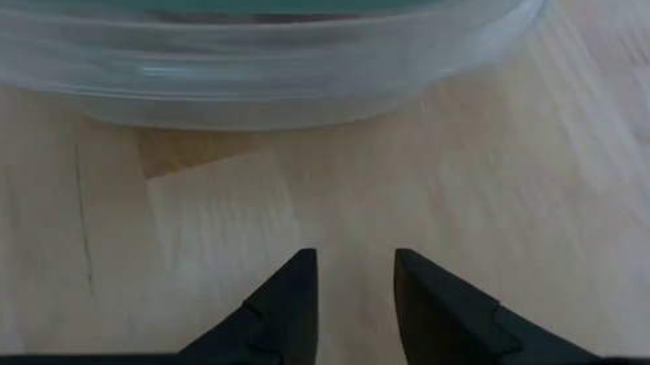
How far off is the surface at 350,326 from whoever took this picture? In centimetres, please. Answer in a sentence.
The surface at 350,326 is at a depth of 13.6 centimetres.
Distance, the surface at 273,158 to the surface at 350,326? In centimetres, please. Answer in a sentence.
From the surface at 273,158 to the surface at 350,326 it is 6.1 centimetres.
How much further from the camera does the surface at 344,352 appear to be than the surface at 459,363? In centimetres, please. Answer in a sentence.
Behind the surface at 459,363, at a greater camera distance, sits the surface at 344,352, by 6.6 centimetres.
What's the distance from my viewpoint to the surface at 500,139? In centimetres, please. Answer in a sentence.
The surface at 500,139 appears at a camera distance of 16.1 centimetres.
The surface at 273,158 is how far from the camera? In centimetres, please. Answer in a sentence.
In this image, the depth of the surface at 273,158 is roughly 14.9 centimetres.
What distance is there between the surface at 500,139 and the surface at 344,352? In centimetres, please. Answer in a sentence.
As the crow flies, the surface at 500,139 to the surface at 344,352 is 9.6 centimetres.
